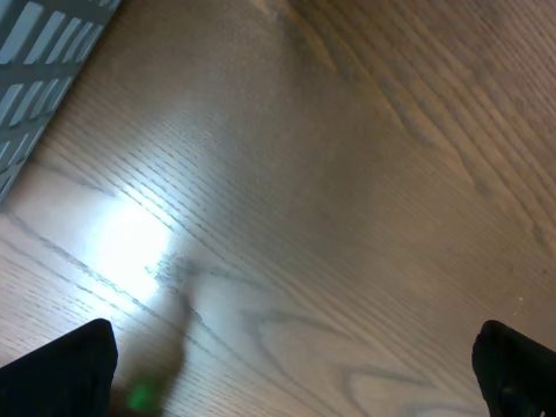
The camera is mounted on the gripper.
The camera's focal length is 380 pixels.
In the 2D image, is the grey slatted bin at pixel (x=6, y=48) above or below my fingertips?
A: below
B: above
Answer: B
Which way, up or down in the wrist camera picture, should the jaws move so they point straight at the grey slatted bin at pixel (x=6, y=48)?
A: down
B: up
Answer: B
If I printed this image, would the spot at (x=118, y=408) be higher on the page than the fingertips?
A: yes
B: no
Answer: B
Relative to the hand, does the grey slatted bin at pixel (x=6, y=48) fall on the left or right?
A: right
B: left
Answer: B
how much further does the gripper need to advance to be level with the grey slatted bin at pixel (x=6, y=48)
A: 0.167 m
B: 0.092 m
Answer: B
